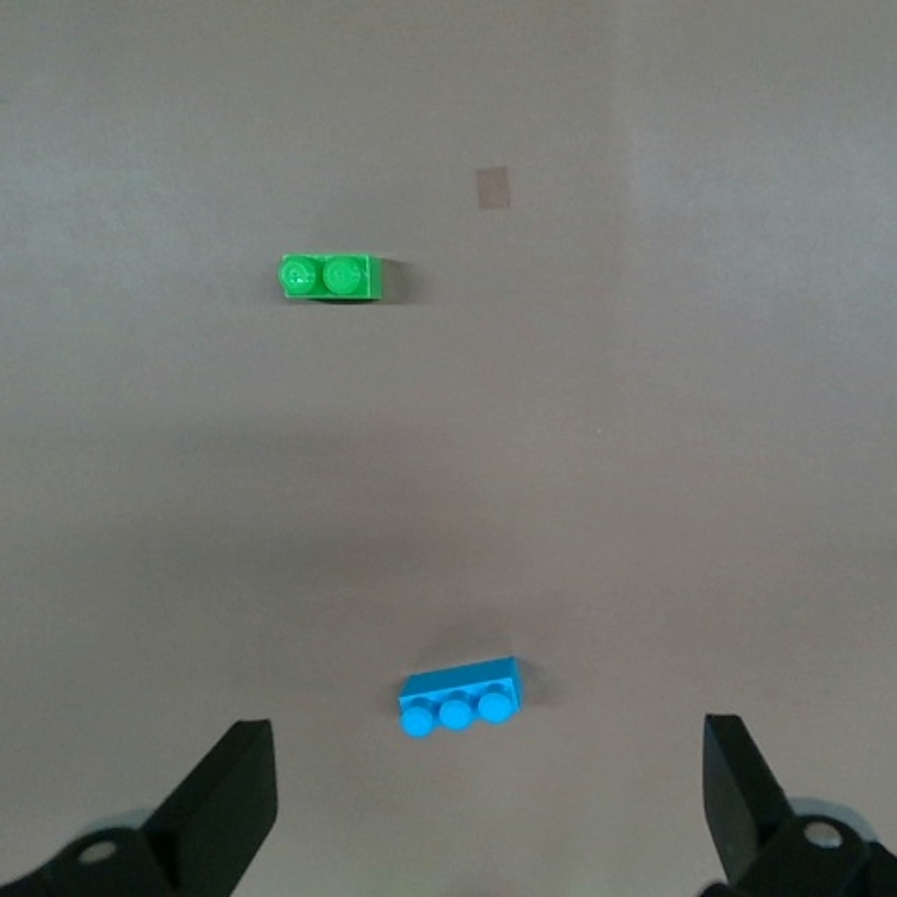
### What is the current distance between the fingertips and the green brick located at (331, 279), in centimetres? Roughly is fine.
41 cm

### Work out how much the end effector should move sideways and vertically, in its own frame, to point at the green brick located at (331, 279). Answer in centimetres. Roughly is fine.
left 14 cm, up 16 cm

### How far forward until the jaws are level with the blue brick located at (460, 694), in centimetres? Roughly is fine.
40 cm

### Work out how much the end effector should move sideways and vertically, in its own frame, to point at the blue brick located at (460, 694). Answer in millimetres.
left 53 mm, down 164 mm

